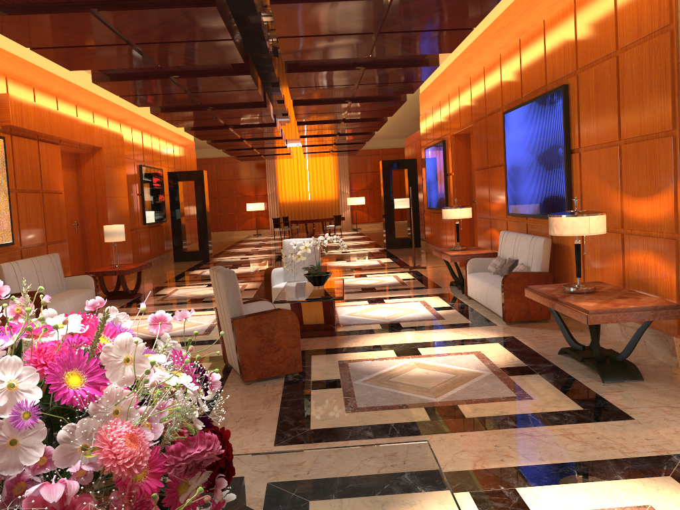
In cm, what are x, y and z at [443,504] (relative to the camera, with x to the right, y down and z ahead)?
(26, 67, 144)

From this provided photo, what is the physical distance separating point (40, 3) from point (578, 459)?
18.0 feet

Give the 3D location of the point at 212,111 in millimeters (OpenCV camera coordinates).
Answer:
(-2409, -2265, 11087)

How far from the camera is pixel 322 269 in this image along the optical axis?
816 centimetres

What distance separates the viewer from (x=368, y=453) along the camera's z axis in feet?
5.75

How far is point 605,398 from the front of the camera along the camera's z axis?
4137 millimetres

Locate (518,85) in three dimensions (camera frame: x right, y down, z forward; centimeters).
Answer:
(235, -191, 773)

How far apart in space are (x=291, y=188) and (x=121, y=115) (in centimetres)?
1485

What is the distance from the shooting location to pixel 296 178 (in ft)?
91.1

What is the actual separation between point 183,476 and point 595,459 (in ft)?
9.52

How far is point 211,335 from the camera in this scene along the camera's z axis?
684 centimetres

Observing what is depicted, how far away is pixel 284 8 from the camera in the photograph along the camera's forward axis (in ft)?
17.8

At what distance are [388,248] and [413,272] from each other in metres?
5.19

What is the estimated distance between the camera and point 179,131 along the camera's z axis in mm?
18966

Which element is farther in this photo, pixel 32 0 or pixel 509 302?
pixel 509 302

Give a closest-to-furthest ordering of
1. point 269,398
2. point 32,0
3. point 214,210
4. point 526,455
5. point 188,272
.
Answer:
point 526,455 < point 269,398 < point 32,0 < point 188,272 < point 214,210

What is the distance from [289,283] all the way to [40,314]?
6.17 m

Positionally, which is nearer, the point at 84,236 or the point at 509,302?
the point at 509,302

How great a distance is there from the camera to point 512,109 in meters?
7.84

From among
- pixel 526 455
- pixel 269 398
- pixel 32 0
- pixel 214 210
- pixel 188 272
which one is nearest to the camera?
pixel 526 455

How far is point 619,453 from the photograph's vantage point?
328 centimetres

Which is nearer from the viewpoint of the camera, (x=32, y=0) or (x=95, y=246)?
(x=32, y=0)

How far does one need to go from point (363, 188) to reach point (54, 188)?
766 inches
